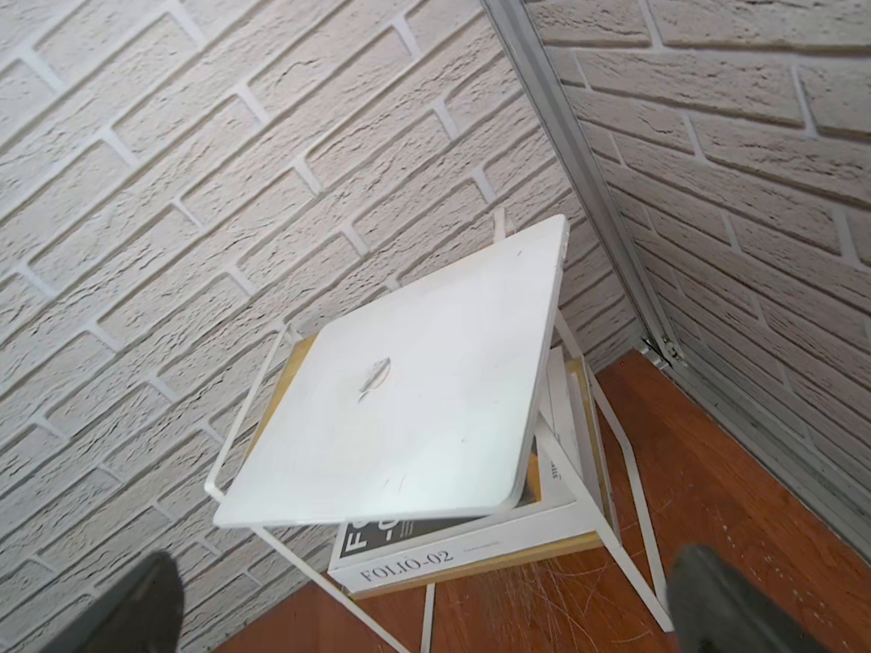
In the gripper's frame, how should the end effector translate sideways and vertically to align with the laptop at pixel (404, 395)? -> You'd move 2.1 cm to the left and 12.8 cm down.
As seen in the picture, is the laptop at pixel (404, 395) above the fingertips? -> Yes.
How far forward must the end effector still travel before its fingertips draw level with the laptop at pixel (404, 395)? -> 21.9 cm ahead.
